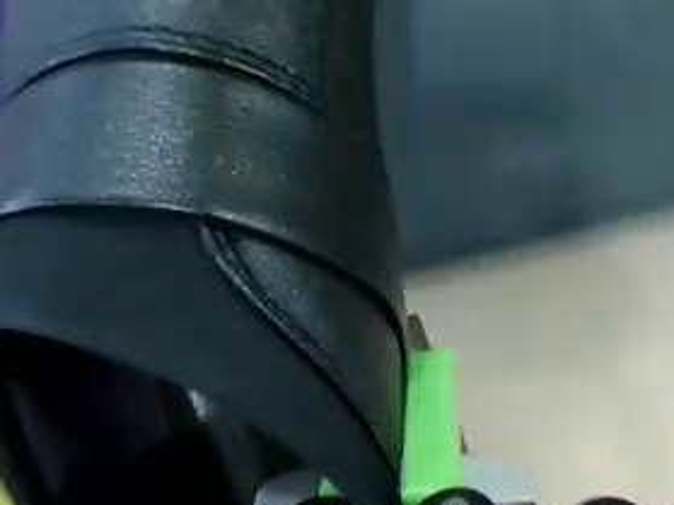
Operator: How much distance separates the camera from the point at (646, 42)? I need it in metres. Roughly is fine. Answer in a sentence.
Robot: Relative to the camera, the point at (646, 42) sits at a depth of 0.32 metres.
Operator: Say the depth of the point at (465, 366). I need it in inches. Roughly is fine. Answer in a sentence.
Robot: The point at (465, 366) is at a depth of 17 inches.
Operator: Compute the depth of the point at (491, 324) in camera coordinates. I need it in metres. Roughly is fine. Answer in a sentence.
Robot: The distance from the camera to the point at (491, 324) is 0.42 metres.
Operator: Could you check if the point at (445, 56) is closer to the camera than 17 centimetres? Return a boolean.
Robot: False
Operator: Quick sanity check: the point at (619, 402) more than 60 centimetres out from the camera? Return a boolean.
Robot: False
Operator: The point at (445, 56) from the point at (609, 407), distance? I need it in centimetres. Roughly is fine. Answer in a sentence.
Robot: The Euclidean distance from the point at (445, 56) to the point at (609, 407) measures 19 centimetres.
